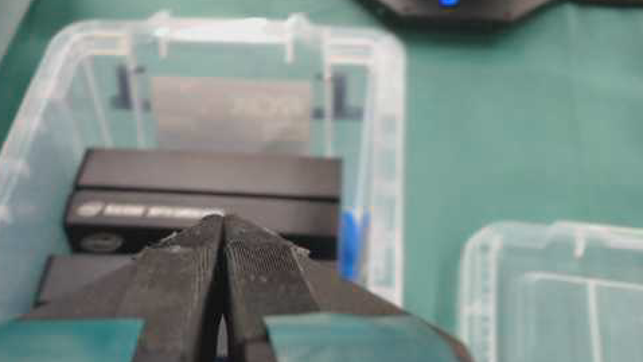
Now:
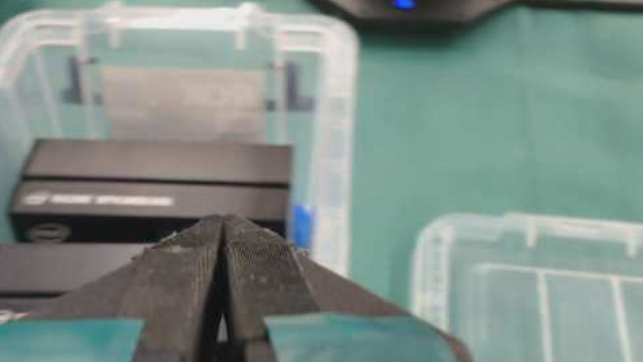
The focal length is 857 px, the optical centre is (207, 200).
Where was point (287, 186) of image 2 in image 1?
[337, 199]
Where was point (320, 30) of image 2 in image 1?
[368, 43]
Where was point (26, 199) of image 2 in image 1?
[80, 210]
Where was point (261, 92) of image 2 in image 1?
[309, 101]
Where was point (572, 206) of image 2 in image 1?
[620, 212]
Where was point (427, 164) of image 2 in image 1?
[472, 168]
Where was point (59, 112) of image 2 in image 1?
[110, 122]
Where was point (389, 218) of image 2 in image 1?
[435, 223]
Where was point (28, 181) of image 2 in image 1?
[82, 191]
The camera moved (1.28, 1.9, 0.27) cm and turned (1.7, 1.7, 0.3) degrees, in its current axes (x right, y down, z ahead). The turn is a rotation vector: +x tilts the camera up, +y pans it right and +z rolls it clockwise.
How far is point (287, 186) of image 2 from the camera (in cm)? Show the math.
In image 1: (337, 199)
Lens distortion: small
Without the rotation = (337, 199) rotated by (-1.7, -1.7, -0.3) degrees = (311, 224)
Shift in y = 224 − 186 = 38 px
Pixels from centre = 224 − 200 = 24 px
Depth = (focal length × move down − pixels from centre × move ahead) / shift = (857 × 1.9 − 24 × 0.27) / 38 = (1628.3 − 6.48) / 38 = 1621.82 / 38 = 42.7 cm
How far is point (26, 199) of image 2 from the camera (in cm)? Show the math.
In image 1: (80, 210)
Lens distortion: small
Without the rotation = (80, 210) rotated by (-1.7, -1.7, -0.3) degrees = (54, 236)
Shift in y = 236 − 199 = 37 px
Pixels from centre = 236 − 200 = 36 px
Depth = (focal length × move down − pixels from centre × move ahead) / shift = (857 × 1.9 − 36 × 0.27) / 37 = (1628.3 − 9.72) / 37 = 1618.58 / 37 = 43.7 cm
